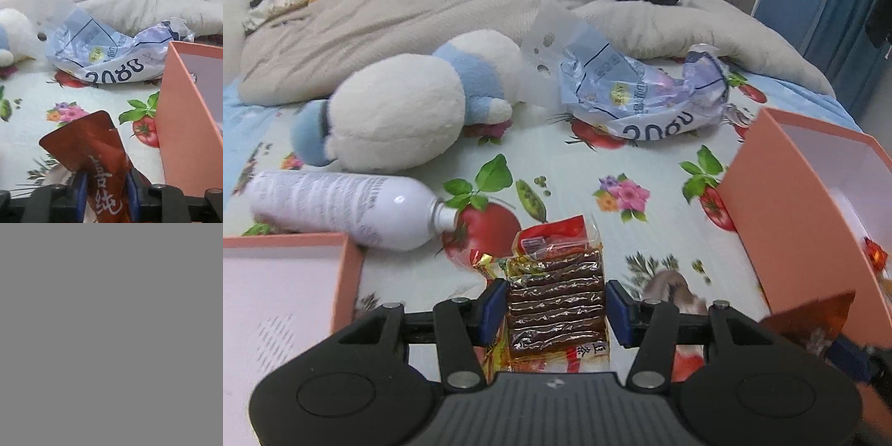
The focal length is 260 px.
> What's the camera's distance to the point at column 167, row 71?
12.0 in
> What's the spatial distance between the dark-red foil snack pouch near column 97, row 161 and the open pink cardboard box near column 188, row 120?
4.6 in
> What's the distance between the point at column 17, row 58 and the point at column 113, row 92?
6.7 in
